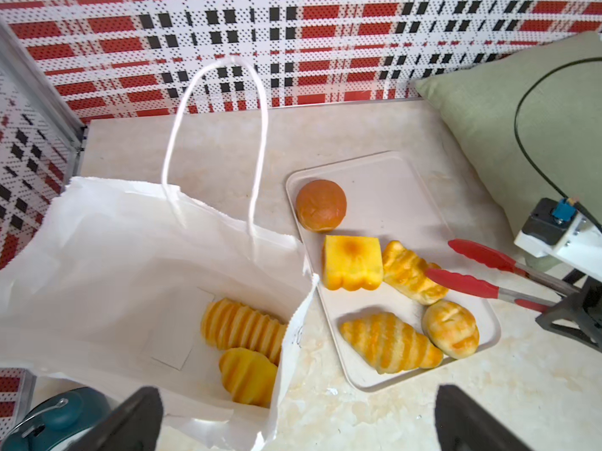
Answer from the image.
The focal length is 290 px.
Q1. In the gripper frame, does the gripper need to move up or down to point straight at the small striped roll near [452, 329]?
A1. down

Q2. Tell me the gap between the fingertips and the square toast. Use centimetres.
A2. 36.2 cm

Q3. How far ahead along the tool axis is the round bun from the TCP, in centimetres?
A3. 40.1 cm

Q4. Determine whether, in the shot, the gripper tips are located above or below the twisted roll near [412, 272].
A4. below

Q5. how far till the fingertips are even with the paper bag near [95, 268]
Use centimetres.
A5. 18.1 cm

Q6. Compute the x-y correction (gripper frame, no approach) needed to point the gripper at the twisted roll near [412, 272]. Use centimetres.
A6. 18.5 cm to the right; 16.2 cm down

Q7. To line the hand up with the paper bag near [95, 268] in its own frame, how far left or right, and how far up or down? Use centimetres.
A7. 20.1 cm to the left; 6.7 cm down

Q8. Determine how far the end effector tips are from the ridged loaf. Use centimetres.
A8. 32.9 cm

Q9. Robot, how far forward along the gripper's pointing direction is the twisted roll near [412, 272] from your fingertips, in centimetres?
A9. 32.1 cm

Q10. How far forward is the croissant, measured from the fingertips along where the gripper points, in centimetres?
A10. 23.1 cm

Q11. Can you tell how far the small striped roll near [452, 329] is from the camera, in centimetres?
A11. 41.3 cm

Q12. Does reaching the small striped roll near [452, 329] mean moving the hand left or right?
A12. right

